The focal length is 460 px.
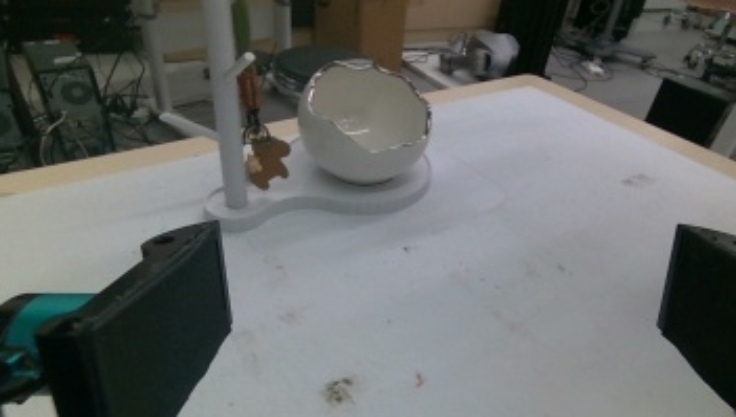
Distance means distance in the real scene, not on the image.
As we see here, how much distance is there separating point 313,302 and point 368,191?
0.150 meters

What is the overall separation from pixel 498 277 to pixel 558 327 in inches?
2.67

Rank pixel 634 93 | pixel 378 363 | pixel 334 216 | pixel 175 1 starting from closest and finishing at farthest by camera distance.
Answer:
pixel 378 363 < pixel 334 216 < pixel 175 1 < pixel 634 93

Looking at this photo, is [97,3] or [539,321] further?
[97,3]

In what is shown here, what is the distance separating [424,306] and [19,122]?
5.036 ft

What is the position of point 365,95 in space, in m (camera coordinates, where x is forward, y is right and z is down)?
(0.502, -0.001, -0.124)

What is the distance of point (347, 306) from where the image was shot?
0.362m

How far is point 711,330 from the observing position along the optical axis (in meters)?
0.076

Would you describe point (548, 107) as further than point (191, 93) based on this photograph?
No

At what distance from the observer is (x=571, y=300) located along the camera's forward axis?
383mm

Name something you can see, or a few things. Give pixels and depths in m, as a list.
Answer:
- stand (219,80): 0.365 m

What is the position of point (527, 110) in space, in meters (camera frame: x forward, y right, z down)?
(0.734, 0.263, -0.162)

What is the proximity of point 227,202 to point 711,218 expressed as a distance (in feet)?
1.784

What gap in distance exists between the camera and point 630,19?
346.3cm

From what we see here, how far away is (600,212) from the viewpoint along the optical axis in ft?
1.646

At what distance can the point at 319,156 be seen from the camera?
452mm

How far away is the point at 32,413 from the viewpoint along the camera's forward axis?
0.280 metres

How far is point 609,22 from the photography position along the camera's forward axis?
3.381 m
